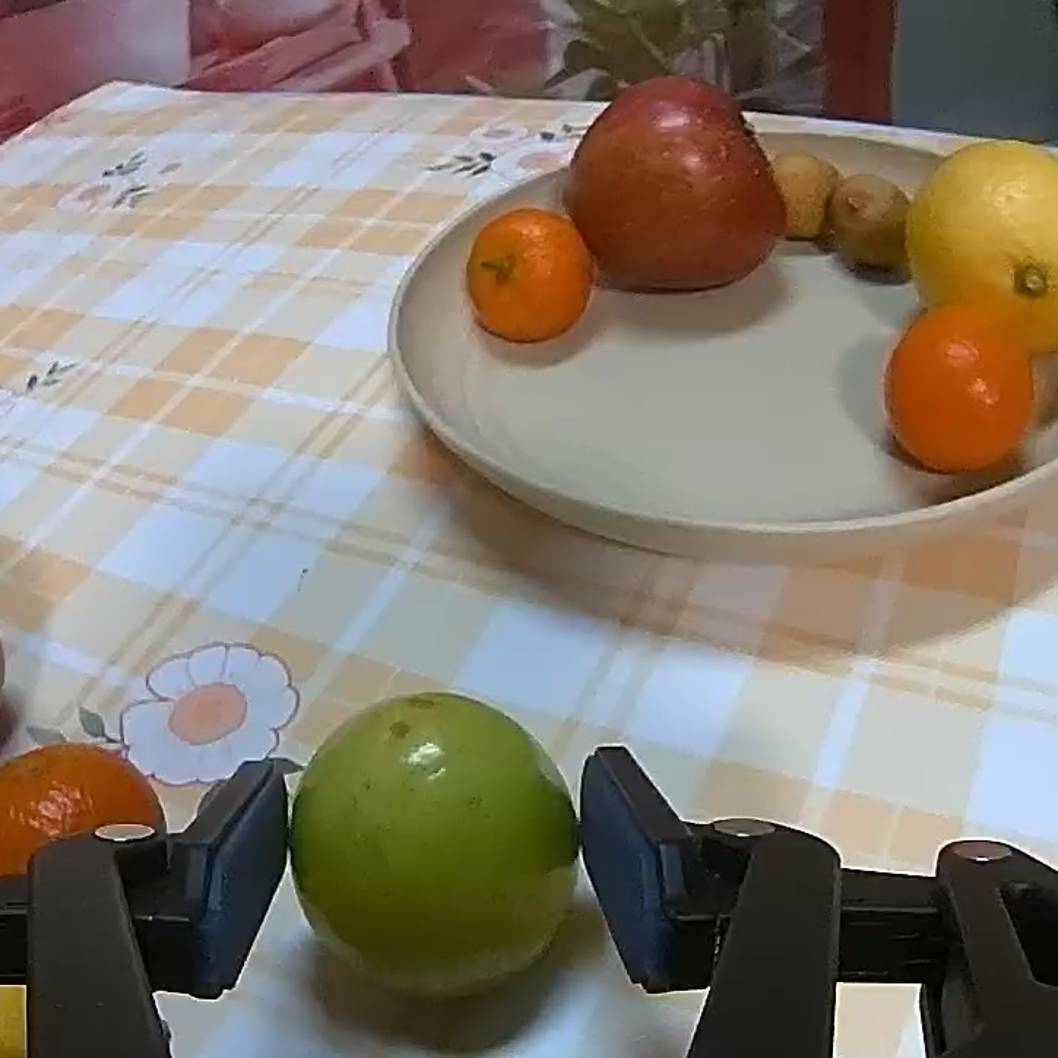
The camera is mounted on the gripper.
Input: Viewed in portrait after an anticlockwise quarter-turn, does the lemon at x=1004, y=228 lie toward the top or bottom?
Output: top
Input: Scanning the image column by column from left to right, which do you reach first, the orange at x=525, y=268 or the lemon?
Output: the orange
Input: If the camera faces along -z, as in OpenGL, which would have the smaller z coordinate, the lemon or the green apple at x=436, y=829?
Output: the lemon
Input: Suppose the green apple at x=436, y=829 and the lemon traded spots. Would the green apple at x=436, y=829 then be farther from the camera than the lemon?
Output: yes
